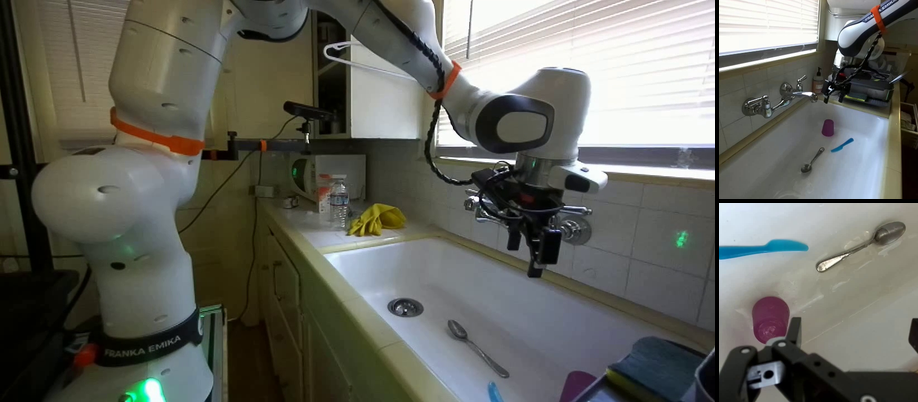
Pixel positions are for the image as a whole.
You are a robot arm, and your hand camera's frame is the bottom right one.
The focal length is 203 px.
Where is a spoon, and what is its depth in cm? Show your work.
Position in the image: (854, 250)
Opposite edges: (819, 272), (904, 224)
Span in the image = √((904 − 819)² + (272 − 224)²) = 98 px
Physical span ≈ 19.2 cm
Distance from the camera = focal length × physical span / span in the image = 203 × 19.2 / 98 = 39.8 cm
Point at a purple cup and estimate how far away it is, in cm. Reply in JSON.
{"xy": [770, 313], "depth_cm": 35.6}
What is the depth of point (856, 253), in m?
0.428
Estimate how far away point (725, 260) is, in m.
0.378
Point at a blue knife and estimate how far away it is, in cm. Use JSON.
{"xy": [759, 250], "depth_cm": 38.4}
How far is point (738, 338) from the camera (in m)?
0.407
